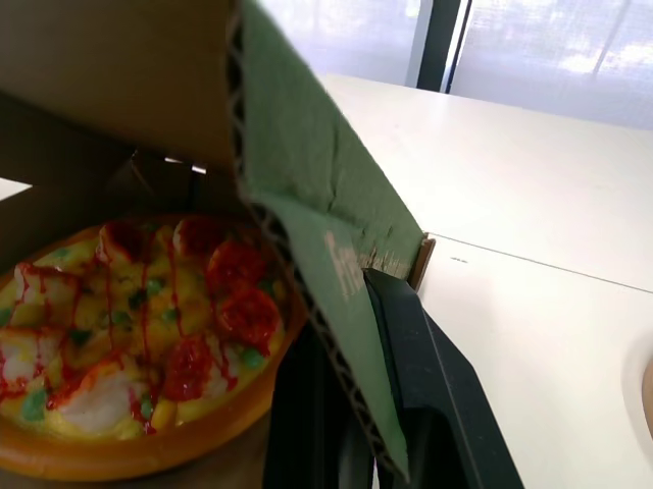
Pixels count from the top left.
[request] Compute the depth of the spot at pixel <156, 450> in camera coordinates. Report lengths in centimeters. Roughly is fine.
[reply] 15 centimeters
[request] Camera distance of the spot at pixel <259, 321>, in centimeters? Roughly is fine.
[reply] 19 centimeters
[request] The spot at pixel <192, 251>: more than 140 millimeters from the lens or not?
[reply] yes
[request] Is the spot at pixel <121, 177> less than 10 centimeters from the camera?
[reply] no
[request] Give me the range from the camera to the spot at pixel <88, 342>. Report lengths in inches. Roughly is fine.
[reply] 7 inches
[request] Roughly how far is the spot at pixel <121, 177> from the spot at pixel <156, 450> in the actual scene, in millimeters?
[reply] 178 millimeters
